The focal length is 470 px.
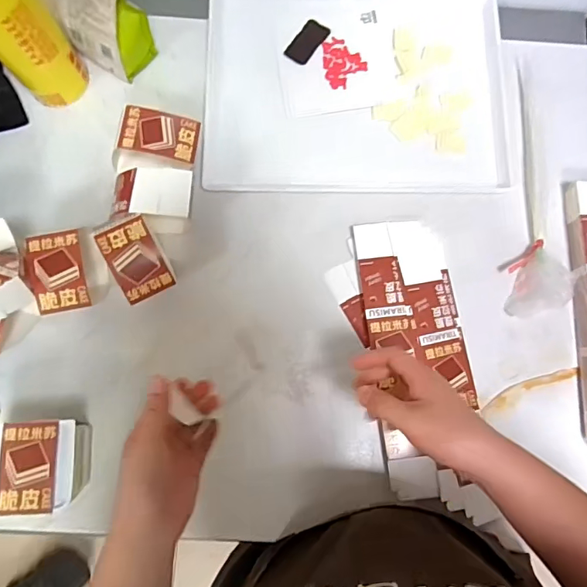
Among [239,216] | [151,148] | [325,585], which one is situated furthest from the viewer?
[239,216]

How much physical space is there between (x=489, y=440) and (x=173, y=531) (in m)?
0.283

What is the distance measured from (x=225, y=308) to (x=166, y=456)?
241 mm

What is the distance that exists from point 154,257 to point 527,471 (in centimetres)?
44.2

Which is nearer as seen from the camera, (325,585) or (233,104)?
(325,585)

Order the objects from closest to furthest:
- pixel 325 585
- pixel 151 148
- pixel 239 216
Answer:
1. pixel 325 585
2. pixel 151 148
3. pixel 239 216

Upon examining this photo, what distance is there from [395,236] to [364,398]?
0.261 m

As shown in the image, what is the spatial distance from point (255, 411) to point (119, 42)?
519mm

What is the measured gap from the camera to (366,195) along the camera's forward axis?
660 mm

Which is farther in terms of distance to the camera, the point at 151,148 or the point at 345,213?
the point at 345,213

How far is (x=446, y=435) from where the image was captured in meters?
0.403

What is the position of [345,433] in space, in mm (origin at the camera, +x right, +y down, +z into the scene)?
(66, 176, 590)

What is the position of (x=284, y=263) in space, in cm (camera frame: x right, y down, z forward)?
(-1.1, -4.2, 63.6)

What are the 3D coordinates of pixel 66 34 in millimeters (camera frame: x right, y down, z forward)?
(-308, -352, 630)

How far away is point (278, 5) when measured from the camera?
69.0 centimetres

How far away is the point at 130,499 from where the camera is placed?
1.292 ft

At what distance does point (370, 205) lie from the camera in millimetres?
658

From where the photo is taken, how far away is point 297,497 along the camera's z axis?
0.574 metres

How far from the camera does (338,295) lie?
2.060 ft

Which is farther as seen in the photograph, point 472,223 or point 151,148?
point 472,223

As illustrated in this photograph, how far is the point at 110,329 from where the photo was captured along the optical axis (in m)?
0.617

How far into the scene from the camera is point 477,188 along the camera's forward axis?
651 mm

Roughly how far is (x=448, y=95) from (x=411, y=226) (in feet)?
0.671
